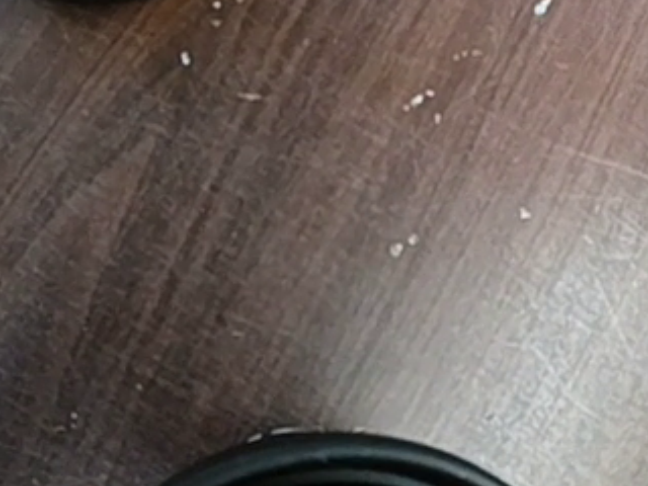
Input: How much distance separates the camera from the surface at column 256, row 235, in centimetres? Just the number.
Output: 20.6
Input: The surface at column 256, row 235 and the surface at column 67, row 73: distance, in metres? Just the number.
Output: 0.083
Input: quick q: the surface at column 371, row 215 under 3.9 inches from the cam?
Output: No
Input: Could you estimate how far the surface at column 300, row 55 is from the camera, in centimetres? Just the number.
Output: 21.5
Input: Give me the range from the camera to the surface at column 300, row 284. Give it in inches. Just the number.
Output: 8.1
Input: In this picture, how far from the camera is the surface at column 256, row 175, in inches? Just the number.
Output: 8.2
